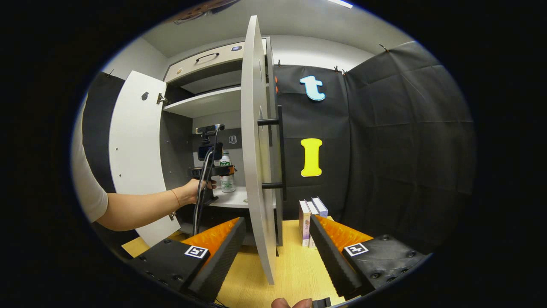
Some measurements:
range to pixel (254, 152) (inches)	6
pixel (354, 223) camera depth (inches)	36
farther target (pixel (313, 181), pixel (248, 220))	pixel (313, 181)
which nearer pixel (172, 131) vs pixel (329, 202)	pixel (172, 131)
camera range to pixel (186, 122) (inches)	25
direct distance pixel (186, 122)–pixel (329, 202) (inches)	48
